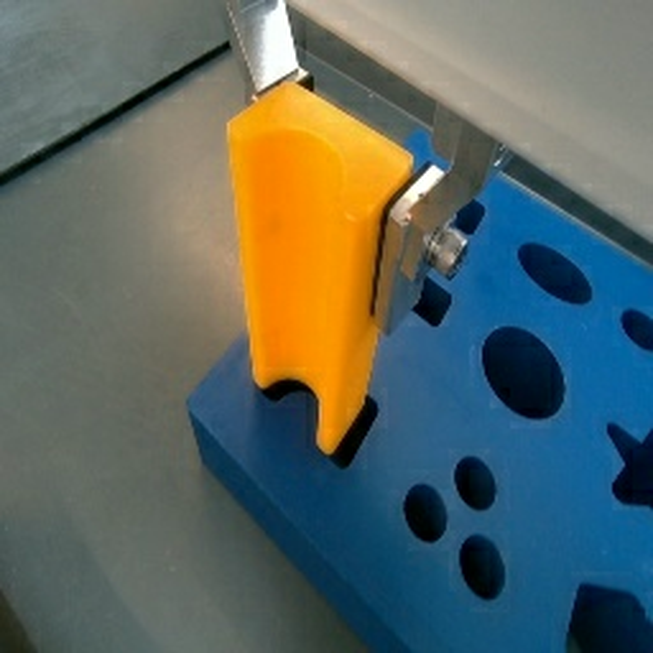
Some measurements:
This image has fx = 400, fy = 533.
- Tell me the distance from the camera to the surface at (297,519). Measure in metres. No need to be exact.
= 0.16
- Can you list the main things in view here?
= Orange grooved piece, metal gripper fingers, blue block with holes, grey surface.
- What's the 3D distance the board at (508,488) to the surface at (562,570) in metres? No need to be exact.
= 0.03
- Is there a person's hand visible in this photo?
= No, none is visible.
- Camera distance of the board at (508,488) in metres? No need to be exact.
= 0.18
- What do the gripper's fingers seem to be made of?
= They seem to be made of shiny metal.
